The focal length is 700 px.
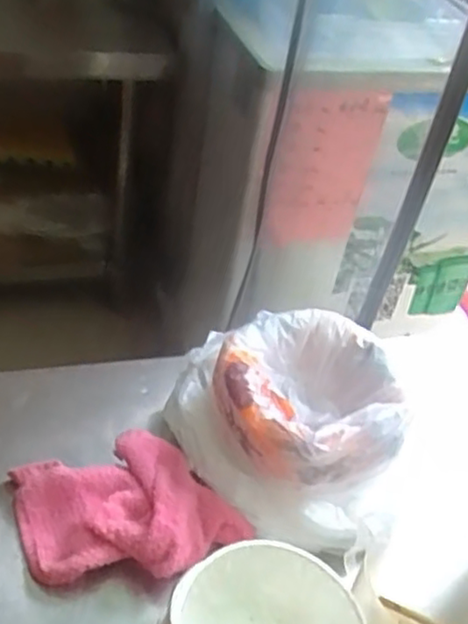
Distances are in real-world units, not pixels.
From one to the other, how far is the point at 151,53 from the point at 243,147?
34.1 cm

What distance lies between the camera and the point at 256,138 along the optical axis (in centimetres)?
121.3

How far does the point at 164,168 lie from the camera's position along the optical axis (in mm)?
1640

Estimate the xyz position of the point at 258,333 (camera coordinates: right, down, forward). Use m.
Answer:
(0.026, 0.022, 0.736)

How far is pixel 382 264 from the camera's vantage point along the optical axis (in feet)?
4.56

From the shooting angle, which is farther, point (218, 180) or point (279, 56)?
point (218, 180)

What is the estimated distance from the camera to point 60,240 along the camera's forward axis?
6.359 feet

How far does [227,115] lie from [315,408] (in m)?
0.72

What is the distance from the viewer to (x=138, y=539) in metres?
0.61

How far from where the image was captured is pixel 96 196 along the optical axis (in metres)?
1.89

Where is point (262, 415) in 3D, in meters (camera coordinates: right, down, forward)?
(0.026, 0.094, 0.641)

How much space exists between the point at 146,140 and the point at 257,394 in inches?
44.21

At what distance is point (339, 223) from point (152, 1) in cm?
64.6

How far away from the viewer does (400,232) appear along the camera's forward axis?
1.31 m

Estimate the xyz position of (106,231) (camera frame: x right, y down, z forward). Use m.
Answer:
(-0.356, -0.224, 1.915)

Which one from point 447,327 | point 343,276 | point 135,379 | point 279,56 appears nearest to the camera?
point 135,379

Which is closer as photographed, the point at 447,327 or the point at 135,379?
the point at 135,379

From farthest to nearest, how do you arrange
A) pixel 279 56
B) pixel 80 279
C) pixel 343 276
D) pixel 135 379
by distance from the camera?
pixel 80 279 → pixel 343 276 → pixel 279 56 → pixel 135 379

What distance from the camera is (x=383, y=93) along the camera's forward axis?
1.19 metres

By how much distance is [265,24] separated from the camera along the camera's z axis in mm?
1049

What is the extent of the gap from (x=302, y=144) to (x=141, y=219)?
28.46 inches

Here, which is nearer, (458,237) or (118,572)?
(118,572)

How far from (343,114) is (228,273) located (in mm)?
529
